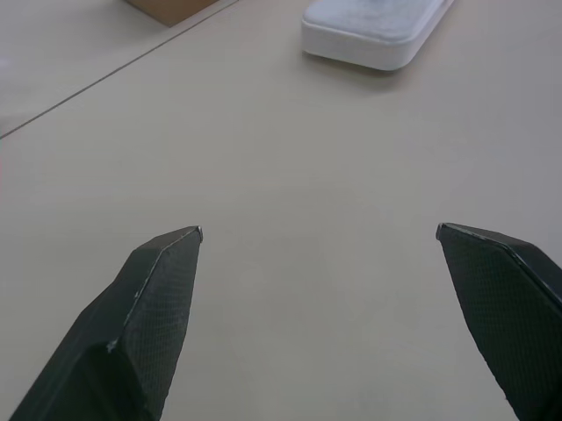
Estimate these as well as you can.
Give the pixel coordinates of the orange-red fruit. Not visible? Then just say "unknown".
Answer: unknown
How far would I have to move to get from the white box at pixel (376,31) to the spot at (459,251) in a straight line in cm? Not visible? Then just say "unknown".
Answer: Around 19.3 centimeters.
